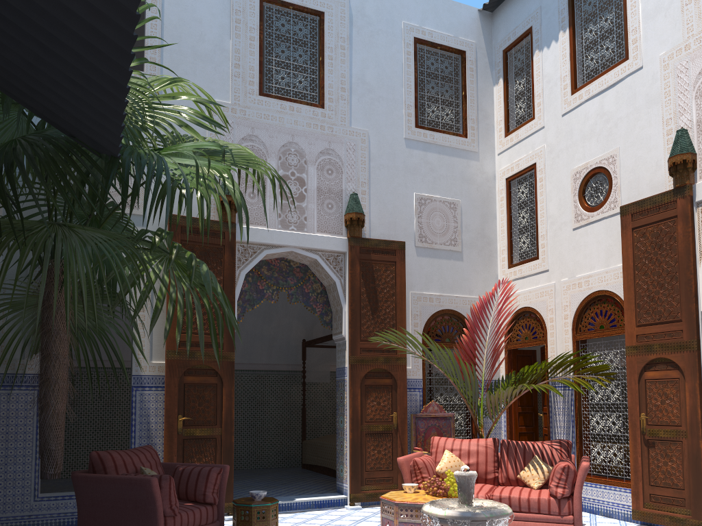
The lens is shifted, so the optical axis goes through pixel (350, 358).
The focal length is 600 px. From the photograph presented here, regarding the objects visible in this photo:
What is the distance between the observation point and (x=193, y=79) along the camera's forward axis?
17.2ft

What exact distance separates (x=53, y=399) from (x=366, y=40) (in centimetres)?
462

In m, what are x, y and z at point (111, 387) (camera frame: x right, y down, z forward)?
(-2.94, 0.37, 7.37)

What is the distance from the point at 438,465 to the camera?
15.0 ft

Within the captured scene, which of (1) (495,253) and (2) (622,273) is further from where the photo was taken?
(1) (495,253)

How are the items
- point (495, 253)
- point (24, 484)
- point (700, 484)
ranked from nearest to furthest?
point (700, 484), point (24, 484), point (495, 253)

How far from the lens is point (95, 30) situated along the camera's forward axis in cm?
201

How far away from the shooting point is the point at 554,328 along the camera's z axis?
18.5 ft

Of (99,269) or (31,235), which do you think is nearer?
(31,235)

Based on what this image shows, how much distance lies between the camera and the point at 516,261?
634 cm

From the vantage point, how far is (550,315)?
5.69 metres

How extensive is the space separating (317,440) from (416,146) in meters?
3.70

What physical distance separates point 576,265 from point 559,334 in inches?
25.5

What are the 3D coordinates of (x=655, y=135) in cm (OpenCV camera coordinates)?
(237, -174, 468)

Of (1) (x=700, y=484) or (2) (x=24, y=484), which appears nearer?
(1) (x=700, y=484)

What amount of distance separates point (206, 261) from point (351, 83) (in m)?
2.38

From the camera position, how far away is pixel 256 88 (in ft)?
18.0

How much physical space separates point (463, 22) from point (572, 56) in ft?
5.01

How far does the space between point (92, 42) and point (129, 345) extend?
3.00 meters

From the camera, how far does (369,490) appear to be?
556 centimetres

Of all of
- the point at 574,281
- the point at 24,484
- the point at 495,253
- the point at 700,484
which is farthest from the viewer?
the point at 495,253

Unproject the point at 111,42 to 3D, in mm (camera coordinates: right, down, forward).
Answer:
(-807, -1064, 2023)

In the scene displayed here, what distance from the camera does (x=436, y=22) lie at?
250 inches
